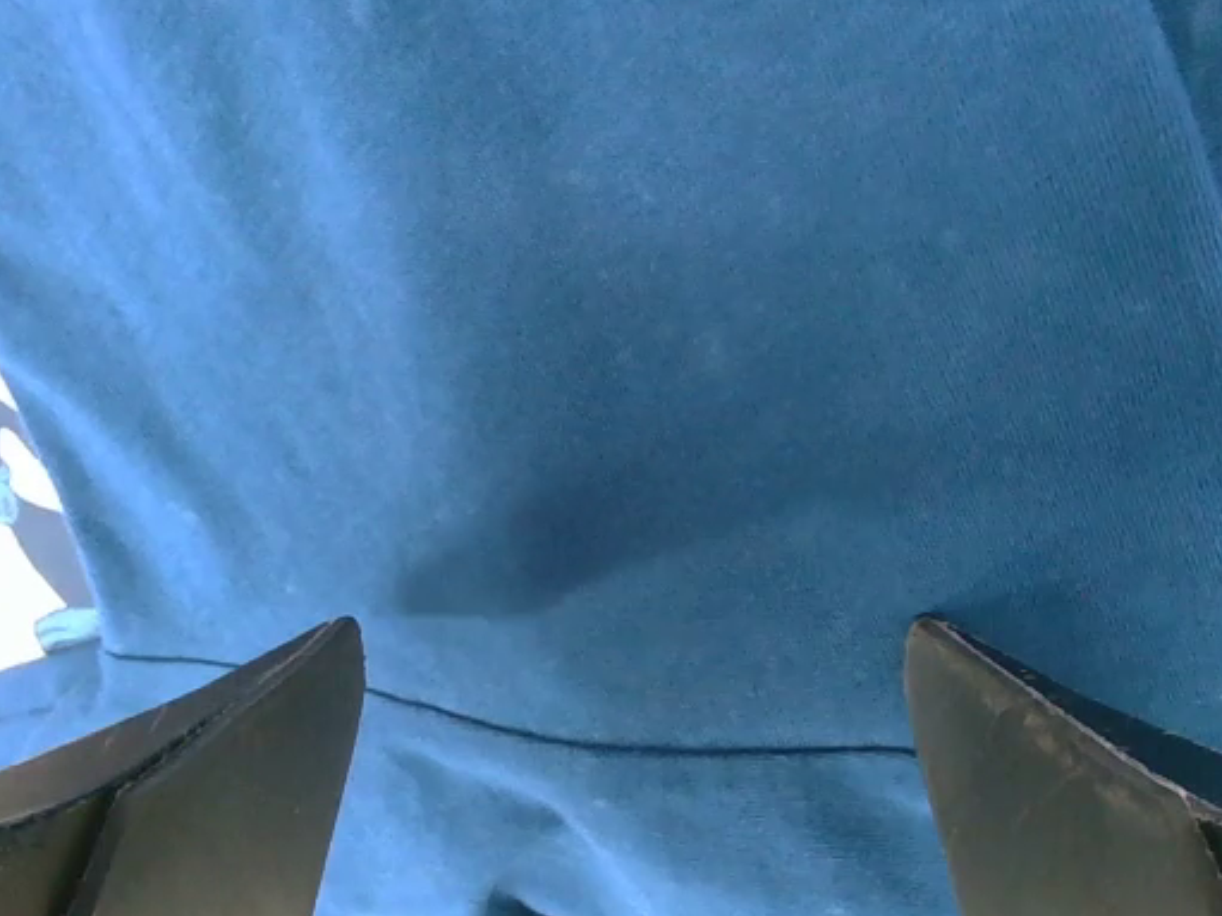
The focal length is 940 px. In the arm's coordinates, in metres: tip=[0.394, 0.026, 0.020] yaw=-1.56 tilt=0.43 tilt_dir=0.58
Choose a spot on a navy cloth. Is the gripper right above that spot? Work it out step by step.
Navy cloth: pixel (625, 324)
Spot straight below the gripper: (635, 637)
Gap right in the image ≈ -0.001 m
Gap up in the image ≈ 0.051 m
Image right, in the arm's axes = (cos(yaw), sin(yaw)) = (cos(-1.56), sin(-1.56)) = (0.011, -1.000)
Image up, in the arm's axes = (-sin(yaw), cos(yaw)) = (1.000, 0.011)
Move = gap right × image right + gap up × image up = -0.001 × (0.011, -1.000) + 0.051 × (1.000, 0.011) = (0.051, 0.002) m
Goal = tip + move = (0.394, 0.026) + (0.051, 0.002) = (0.445, 0.028) m
Distance to move = √(0.051² + 0.002²) = 0.051 m
Lined up (within 0.02 m)? 0.051 ≥ 0.02, so no
